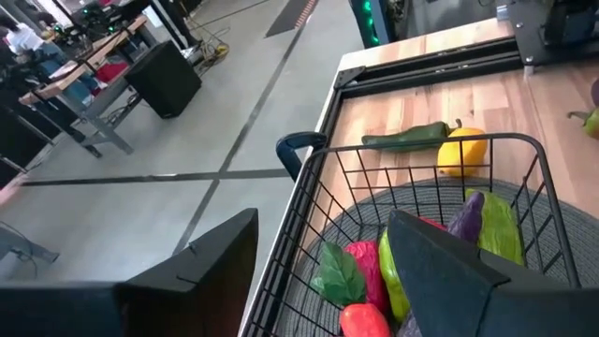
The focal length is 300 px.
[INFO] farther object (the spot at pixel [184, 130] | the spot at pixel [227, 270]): the spot at pixel [184, 130]
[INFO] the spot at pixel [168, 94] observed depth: 3.120 m
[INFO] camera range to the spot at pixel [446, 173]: 0.395 m
